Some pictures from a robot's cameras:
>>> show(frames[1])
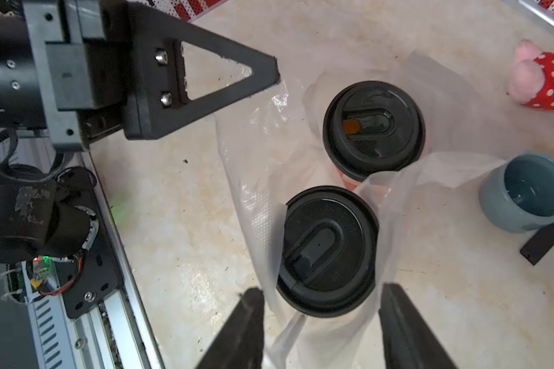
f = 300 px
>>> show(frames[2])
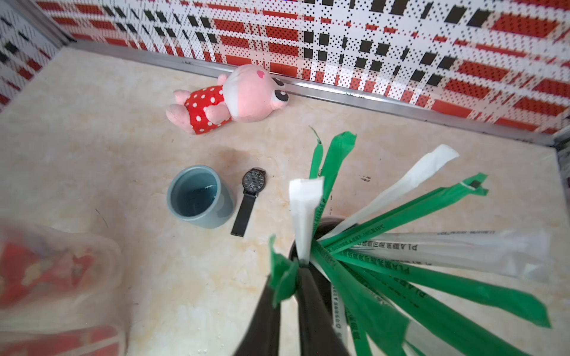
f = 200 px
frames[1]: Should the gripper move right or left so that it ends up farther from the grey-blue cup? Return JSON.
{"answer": "left"}
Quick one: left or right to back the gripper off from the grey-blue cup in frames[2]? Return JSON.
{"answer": "right"}
